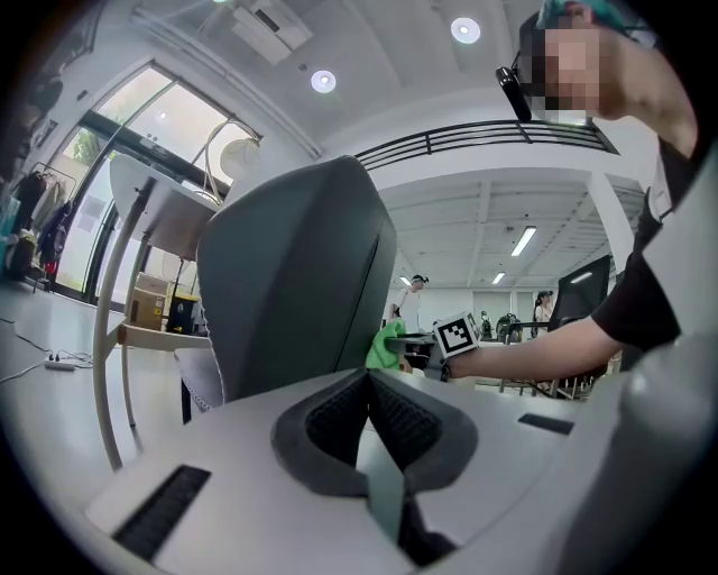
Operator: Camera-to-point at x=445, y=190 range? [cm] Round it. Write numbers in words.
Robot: two hundred twenty-six centimetres
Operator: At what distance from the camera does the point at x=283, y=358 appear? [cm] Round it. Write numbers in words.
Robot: eighteen centimetres
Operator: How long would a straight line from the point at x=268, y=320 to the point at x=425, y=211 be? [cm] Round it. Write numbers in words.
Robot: three hundred twenty-nine centimetres
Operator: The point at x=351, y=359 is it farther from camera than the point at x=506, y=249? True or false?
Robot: false
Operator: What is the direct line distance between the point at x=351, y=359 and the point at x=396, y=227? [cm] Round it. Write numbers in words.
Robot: three hundred fifty-five centimetres
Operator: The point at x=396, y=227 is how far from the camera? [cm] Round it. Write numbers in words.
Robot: three hundred forty-nine centimetres
